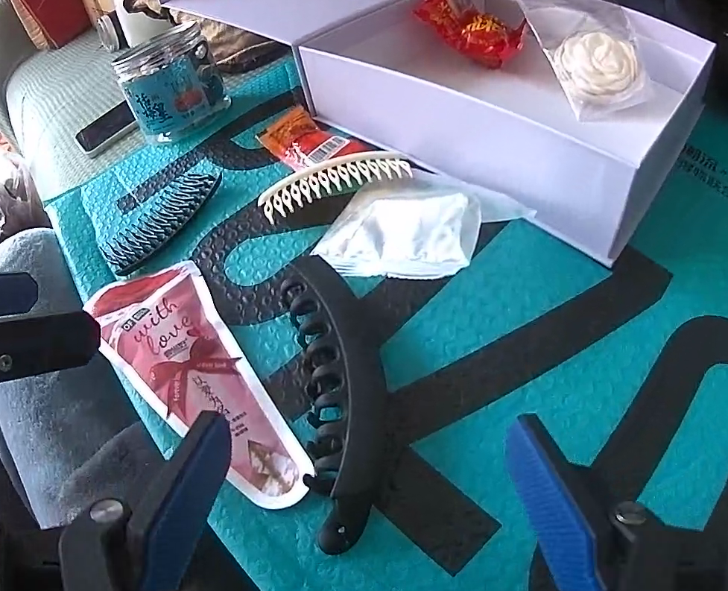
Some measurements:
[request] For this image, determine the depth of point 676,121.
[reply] Roughly 186 millimeters.
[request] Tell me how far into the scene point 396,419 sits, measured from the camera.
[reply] Roughly 175 millimeters.
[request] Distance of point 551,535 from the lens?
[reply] Roughly 81 millimeters.
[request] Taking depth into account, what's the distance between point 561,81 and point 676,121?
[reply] Roughly 110 millimeters.
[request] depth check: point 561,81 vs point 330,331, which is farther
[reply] Point 561,81.
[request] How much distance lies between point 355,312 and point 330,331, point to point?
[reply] Roughly 14 millimeters.
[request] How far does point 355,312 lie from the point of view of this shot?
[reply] Roughly 188 millimeters.
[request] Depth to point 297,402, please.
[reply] Roughly 184 millimeters.
